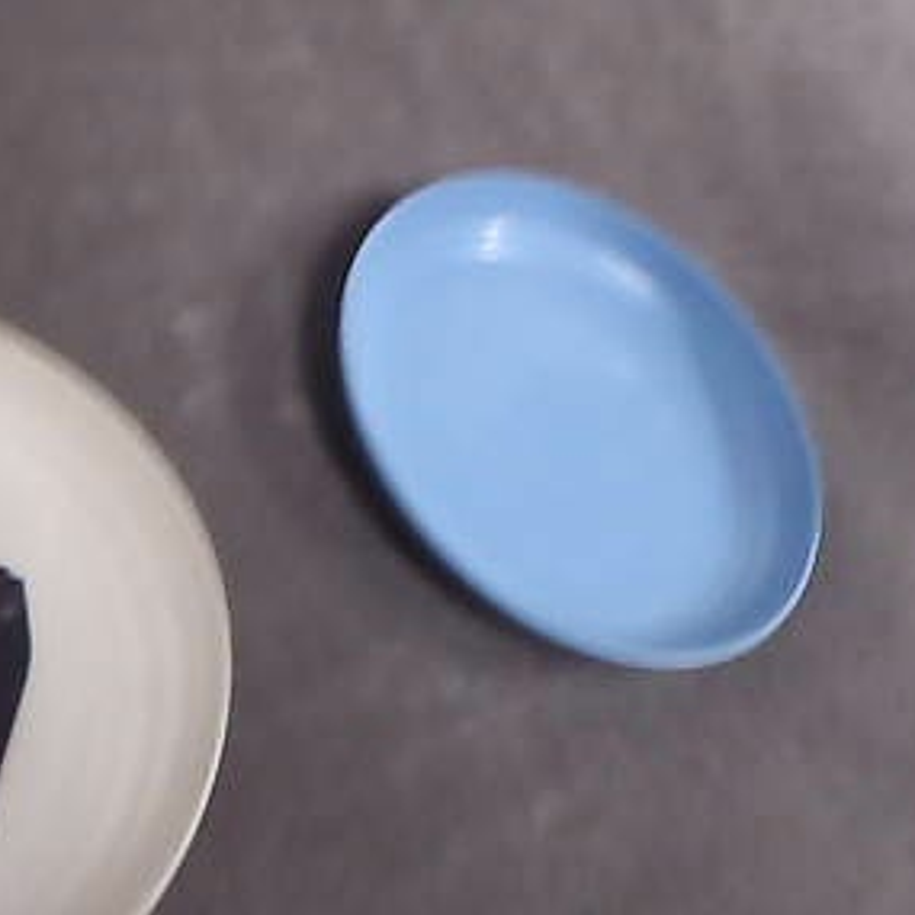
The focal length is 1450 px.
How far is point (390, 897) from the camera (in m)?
0.397
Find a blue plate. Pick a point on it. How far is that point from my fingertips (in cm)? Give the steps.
Where the fingertips would meet: at (584, 602), depth ≈ 12.3 cm
Blue plate: at (582, 418), depth ≈ 53.6 cm
Ahead = object depth - fingertip depth = 53.6 - 12.3 = 41.3 cm
Right of the fingertips ≈ 0.3 cm
Down from the fingertips ≈ 3.2 cm
Total distance = sqrt(ahead^2 + right^2 + down^2) = sqrt(41.3^2 + 0.3^2 + 3.2^2) = 41.4 cm
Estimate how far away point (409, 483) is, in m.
0.462
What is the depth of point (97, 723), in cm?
38.0
